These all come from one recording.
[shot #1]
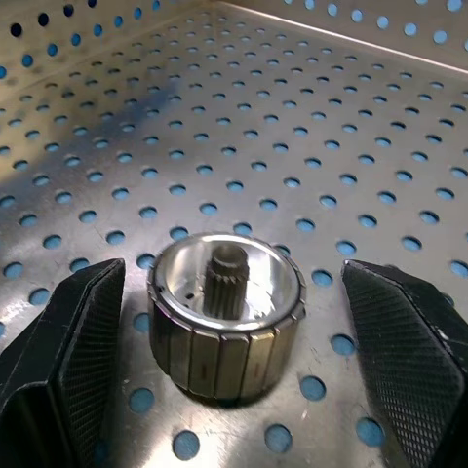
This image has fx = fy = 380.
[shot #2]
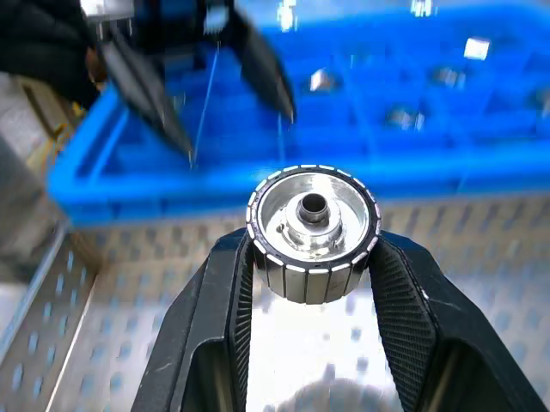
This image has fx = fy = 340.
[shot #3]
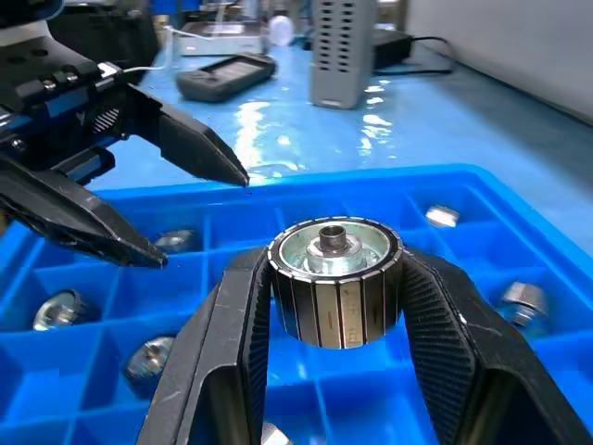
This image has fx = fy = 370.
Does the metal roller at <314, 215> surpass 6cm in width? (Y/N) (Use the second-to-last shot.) N.
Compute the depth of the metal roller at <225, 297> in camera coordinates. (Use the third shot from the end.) 8.3cm.
